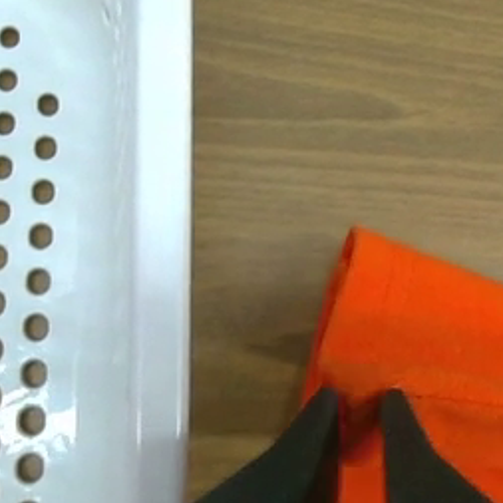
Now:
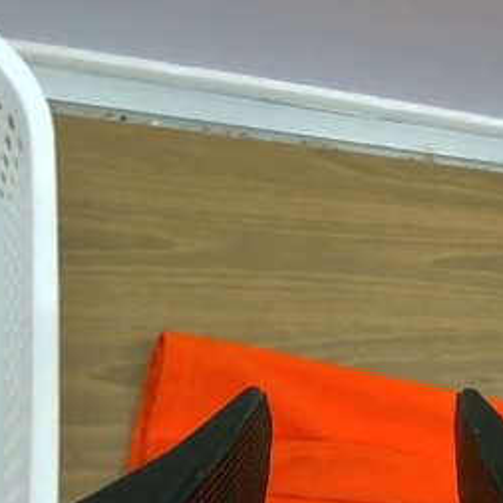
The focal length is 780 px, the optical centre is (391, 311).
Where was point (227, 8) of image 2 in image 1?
out of view
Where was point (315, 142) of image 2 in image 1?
out of view
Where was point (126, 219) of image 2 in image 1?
[319, 63]
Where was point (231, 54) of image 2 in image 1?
out of view
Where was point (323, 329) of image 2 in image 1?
out of view
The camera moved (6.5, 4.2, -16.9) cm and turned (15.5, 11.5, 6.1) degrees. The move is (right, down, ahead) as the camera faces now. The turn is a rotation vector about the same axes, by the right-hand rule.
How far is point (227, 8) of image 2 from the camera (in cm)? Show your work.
Same point in image 1: out of view, so can't triangulate
Depth by eye: about 42.5 cm
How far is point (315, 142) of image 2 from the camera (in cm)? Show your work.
Same point in image 1: out of view, so can't triangulate
Depth by eye: about 49.2 cm
